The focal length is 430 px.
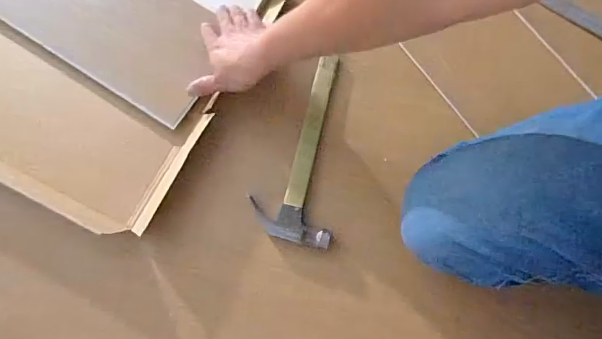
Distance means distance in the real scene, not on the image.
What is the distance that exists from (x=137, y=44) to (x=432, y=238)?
0.504 meters

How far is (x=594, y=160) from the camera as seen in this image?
42.1cm

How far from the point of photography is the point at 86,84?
652 mm

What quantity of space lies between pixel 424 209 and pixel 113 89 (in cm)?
48.1

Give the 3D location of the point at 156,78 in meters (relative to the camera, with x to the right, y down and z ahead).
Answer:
(-0.214, -0.135, 0.636)

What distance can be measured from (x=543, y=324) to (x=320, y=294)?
28.5 cm

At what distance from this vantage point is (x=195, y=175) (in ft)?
2.005

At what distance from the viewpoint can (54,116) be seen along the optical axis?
64.4 cm

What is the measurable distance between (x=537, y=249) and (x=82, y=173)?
0.599 m

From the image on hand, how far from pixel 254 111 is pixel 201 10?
176mm

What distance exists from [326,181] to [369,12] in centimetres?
26.8

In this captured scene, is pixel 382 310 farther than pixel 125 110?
No

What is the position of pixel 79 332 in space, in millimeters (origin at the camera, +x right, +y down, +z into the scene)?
(-295, 217, 574)

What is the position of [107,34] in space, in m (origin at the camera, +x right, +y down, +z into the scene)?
(-0.295, -0.205, 0.654)

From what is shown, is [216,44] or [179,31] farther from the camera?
[179,31]

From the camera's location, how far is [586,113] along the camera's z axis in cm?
44.8

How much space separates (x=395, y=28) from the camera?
41.5 centimetres

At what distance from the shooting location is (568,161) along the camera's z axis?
0.430 meters

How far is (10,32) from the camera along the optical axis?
0.666m

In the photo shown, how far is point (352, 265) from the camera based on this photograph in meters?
0.584
